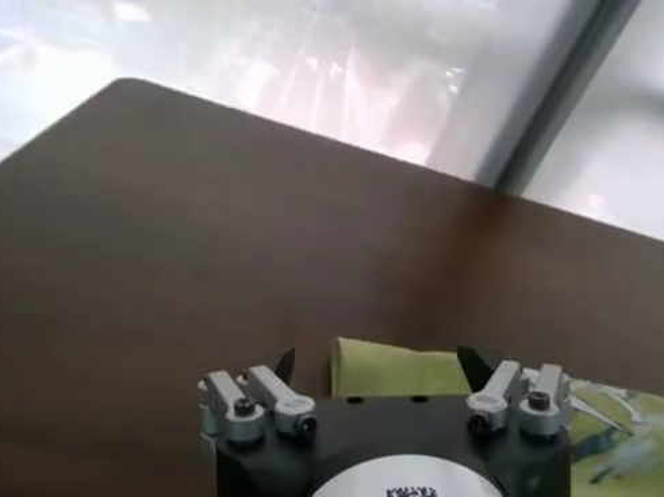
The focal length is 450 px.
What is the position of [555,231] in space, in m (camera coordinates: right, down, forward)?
(0.242, -0.018, 0.466)

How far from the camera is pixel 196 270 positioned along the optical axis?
12.28 inches

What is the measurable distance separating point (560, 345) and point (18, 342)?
354 mm

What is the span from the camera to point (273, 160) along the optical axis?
451mm

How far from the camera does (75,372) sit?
0.780 ft

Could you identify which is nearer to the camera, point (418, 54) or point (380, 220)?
point (380, 220)

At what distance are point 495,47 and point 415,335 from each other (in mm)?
476

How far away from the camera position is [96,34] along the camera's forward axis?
609 millimetres

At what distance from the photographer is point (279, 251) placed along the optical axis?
0.347 meters

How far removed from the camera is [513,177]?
0.709 m

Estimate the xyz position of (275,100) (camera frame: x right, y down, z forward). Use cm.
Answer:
(-8.2, -21.5, 65.5)

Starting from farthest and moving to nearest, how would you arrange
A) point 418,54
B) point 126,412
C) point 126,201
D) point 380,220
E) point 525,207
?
point 418,54, point 525,207, point 380,220, point 126,201, point 126,412

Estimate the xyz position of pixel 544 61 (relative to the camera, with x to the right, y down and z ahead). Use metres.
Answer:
(0.300, -0.264, 0.606)

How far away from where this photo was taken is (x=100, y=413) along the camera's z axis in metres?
0.224

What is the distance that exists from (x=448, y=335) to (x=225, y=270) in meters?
0.165

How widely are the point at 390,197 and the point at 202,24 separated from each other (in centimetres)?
36.9

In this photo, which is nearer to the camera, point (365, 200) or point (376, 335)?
point (376, 335)

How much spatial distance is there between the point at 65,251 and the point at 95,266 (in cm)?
2.4

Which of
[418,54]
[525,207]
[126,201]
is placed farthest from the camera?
[418,54]

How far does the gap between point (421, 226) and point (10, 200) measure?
324mm

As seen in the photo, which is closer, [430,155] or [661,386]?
[661,386]

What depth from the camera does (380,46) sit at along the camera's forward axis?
606 mm

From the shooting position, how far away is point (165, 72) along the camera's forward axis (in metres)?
0.636
